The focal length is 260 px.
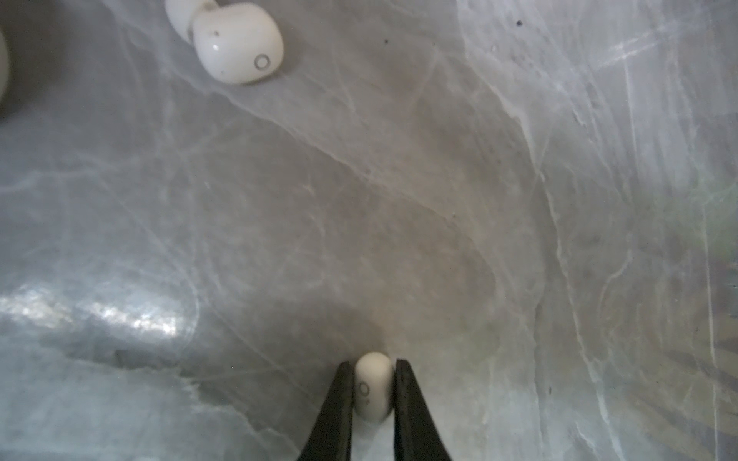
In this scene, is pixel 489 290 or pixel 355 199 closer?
pixel 355 199

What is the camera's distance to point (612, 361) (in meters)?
0.16

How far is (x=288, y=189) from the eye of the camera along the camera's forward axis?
8.4cm

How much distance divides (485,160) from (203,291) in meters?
0.11

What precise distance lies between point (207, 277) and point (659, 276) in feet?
0.82

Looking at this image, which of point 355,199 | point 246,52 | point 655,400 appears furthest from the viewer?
point 655,400

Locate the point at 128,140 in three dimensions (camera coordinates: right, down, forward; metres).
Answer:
(-0.064, -0.022, 0.069)

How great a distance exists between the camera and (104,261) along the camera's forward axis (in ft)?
0.23

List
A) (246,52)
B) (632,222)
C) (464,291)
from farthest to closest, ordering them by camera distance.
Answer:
1. (632,222)
2. (464,291)
3. (246,52)

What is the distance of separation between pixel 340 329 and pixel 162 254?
0.06 meters

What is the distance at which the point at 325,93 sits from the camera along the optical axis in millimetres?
85

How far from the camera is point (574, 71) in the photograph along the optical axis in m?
0.12

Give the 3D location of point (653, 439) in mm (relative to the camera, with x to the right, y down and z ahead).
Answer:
(207, 143, 187)

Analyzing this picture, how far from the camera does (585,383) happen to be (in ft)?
0.49

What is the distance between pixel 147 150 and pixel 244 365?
0.07m

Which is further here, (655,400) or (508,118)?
(655,400)

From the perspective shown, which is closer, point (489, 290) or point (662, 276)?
point (489, 290)

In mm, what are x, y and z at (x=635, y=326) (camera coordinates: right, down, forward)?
(168, 57, 163)

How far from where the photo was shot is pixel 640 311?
16.3cm

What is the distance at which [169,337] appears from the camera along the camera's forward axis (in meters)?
0.08

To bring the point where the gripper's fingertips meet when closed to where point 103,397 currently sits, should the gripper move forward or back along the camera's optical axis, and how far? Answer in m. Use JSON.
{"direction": "back", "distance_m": 0.021}

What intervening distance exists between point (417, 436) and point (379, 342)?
0.04 metres

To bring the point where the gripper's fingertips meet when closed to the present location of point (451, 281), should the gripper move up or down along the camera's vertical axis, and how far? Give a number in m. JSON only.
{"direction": "up", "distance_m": 0.030}

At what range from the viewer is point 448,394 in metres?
0.12

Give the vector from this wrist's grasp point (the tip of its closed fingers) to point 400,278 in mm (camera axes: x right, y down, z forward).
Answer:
(14, -32, 7)

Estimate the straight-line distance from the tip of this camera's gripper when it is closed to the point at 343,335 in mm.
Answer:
16

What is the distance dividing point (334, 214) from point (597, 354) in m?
0.17
